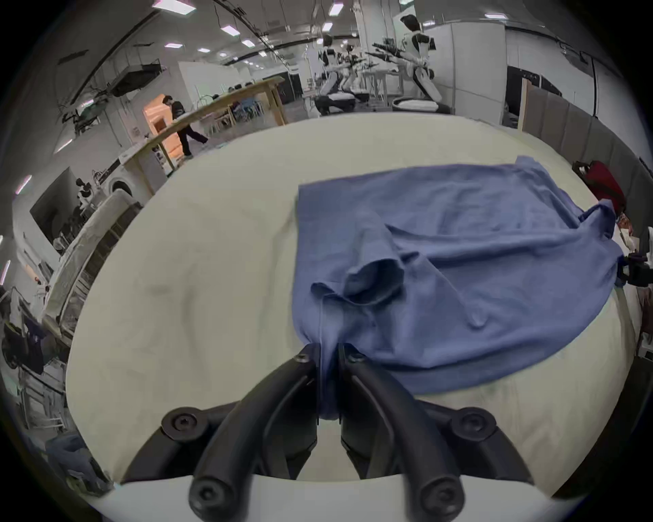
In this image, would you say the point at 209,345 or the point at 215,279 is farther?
the point at 215,279

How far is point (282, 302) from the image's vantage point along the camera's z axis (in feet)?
0.577

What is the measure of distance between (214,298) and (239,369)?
89 mm

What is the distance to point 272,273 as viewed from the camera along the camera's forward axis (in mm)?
199

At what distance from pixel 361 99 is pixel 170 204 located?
4.518 meters

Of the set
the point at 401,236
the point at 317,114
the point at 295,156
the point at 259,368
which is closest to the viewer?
the point at 259,368

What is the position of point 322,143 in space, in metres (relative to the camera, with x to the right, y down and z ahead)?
(-0.012, -0.306, 0.441)

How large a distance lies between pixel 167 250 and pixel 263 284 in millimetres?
245

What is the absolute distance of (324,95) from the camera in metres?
2.473

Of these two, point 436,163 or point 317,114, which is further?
point 317,114

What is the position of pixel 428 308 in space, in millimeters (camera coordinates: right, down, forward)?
(99, 45, 168)

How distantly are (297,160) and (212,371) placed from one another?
0.415m

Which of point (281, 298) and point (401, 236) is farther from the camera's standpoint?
point (401, 236)

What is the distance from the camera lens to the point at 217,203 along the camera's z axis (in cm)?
33.6

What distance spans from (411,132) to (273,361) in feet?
2.030

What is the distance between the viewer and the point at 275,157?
0.432 meters

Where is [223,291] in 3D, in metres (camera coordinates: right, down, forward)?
(-0.115, 0.033, 0.194)

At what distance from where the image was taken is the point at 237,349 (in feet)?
0.497

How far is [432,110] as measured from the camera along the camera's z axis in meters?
1.524

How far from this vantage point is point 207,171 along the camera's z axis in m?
0.521

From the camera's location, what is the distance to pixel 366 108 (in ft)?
9.185

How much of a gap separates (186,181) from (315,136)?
47.0cm

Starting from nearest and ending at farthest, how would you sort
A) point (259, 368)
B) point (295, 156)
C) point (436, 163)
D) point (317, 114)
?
point (259, 368)
point (436, 163)
point (295, 156)
point (317, 114)
